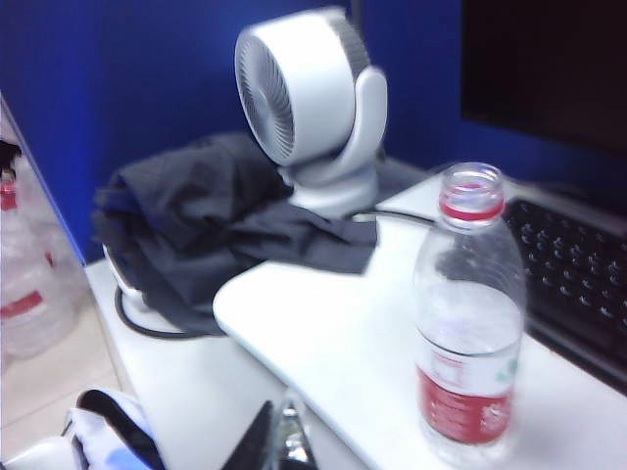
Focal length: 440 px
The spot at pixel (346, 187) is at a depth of 27.7 in.
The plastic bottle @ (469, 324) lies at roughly 9.7 in from the camera.
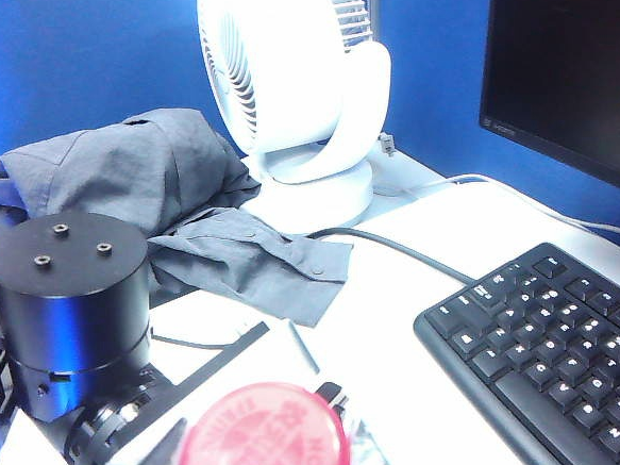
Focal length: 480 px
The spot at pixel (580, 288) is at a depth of 14.8 in.
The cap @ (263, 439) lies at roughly 3.3 in from the camera.
